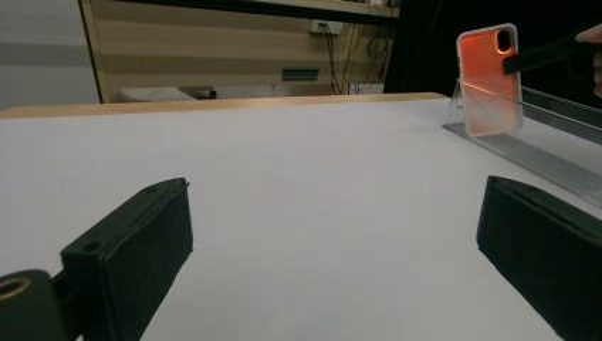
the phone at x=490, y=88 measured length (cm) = 15
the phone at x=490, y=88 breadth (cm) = 7
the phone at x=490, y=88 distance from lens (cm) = 42
